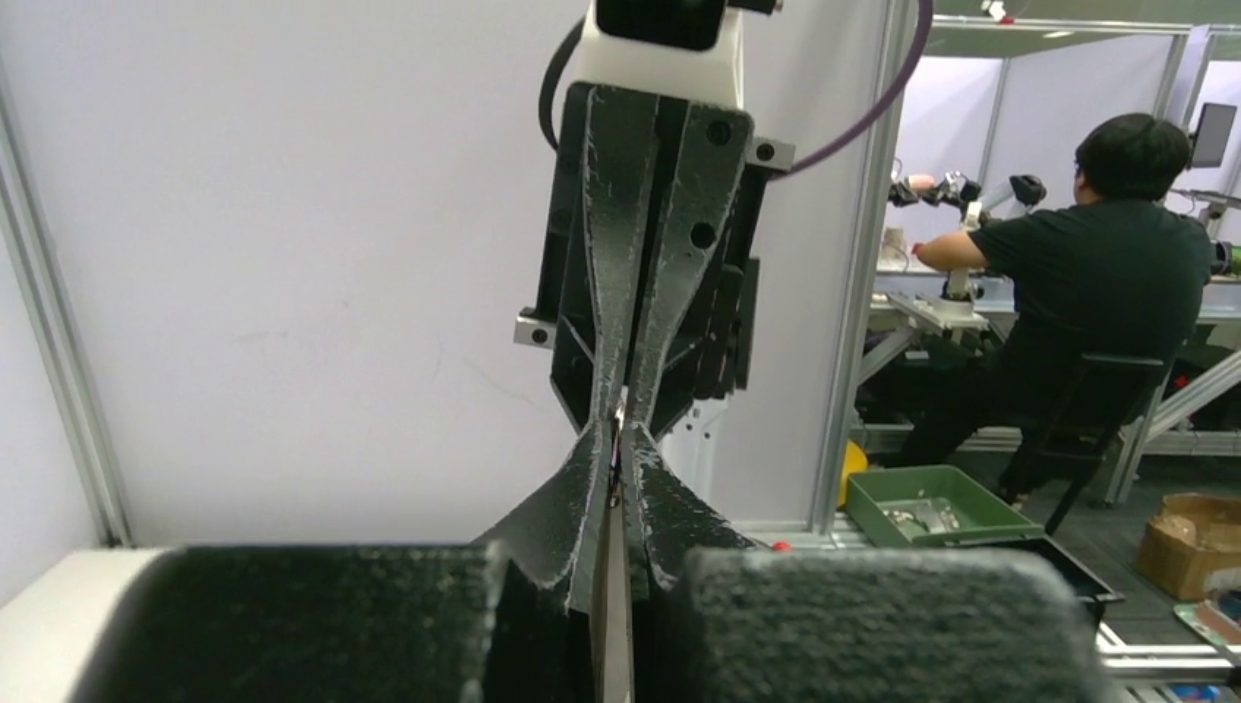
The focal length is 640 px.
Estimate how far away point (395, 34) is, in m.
0.68
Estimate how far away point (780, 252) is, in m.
0.78
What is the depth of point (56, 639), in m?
0.70
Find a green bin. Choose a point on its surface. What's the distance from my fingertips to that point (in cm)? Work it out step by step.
Where the fingertips would meet: at (621, 436), depth ≈ 14.9 cm
Green bin: at (902, 498), depth ≈ 99.5 cm
Ahead = object depth - fingertip depth = 99.5 - 14.9 = 84.6 cm
Right of the fingertips ≈ 43.3 cm
Down from the fingertips ≈ 20.3 cm
Straight-line distance = √(ahead² + right² + down²) = √(84.6² + 43.3² + 20.3²) = 97.2 cm
